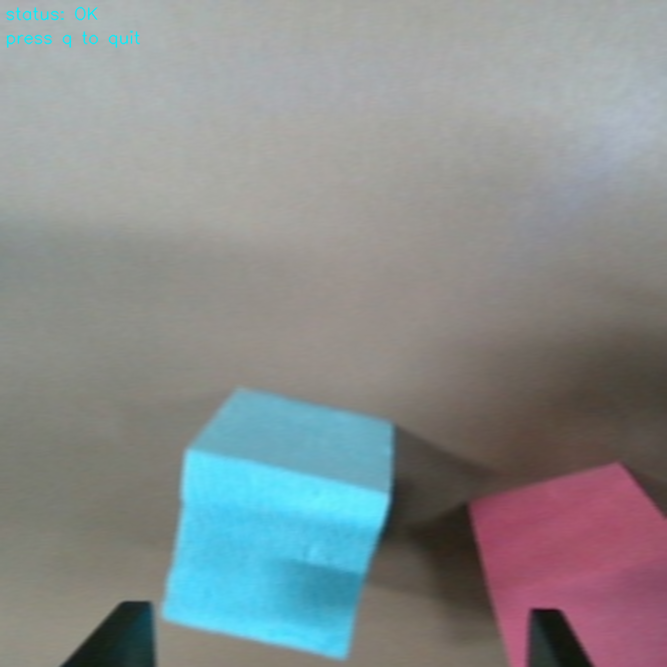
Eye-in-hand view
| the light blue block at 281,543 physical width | 57 mm. |
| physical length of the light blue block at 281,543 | 81 mm. |
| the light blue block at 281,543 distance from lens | 183 mm. |
